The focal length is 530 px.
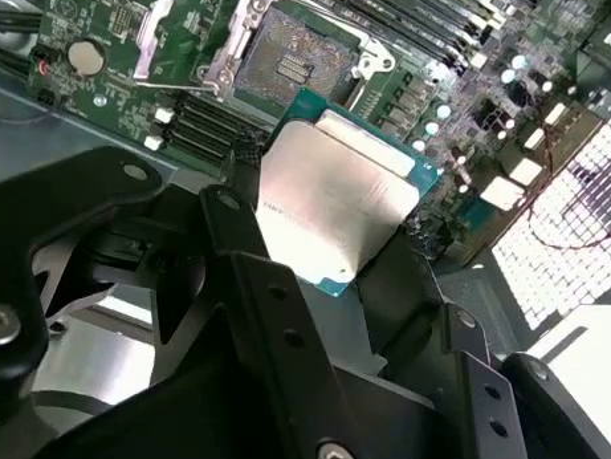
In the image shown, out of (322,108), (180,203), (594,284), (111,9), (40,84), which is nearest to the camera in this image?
(180,203)

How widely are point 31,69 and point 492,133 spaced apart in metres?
0.290

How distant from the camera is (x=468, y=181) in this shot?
359 mm

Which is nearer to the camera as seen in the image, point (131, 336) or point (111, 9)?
point (131, 336)

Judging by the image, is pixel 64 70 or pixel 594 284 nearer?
pixel 594 284

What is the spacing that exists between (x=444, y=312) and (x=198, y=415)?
7.2cm

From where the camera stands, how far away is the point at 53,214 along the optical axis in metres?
0.081

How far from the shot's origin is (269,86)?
12.62 inches

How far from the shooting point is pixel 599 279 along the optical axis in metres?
0.261

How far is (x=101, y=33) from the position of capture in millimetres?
303

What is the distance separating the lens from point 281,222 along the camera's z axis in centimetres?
14.9

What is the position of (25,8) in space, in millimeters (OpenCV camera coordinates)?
(-168, -133, 309)

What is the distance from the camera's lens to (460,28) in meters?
0.302

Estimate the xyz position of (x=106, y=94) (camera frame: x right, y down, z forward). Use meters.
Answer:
(-0.124, -0.084, 0.323)

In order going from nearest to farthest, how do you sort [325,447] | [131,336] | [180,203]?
[325,447], [180,203], [131,336]

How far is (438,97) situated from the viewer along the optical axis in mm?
329

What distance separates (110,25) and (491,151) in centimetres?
24.8

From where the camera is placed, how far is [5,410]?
59 mm

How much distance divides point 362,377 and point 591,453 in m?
0.043

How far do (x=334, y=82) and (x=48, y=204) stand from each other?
26.0 cm

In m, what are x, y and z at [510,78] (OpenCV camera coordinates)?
(0.121, -0.088, 0.316)

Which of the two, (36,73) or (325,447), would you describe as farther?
(36,73)

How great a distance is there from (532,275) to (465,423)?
247mm
